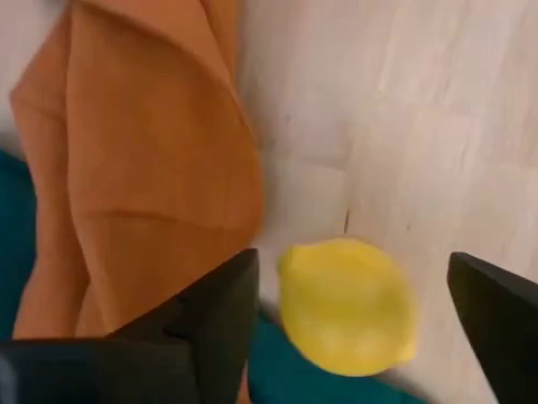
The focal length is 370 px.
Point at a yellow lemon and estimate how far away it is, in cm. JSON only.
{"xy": [348, 312], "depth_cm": 11.0}
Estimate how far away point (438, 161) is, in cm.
14.2
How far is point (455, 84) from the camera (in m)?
0.139
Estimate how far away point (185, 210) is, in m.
0.125
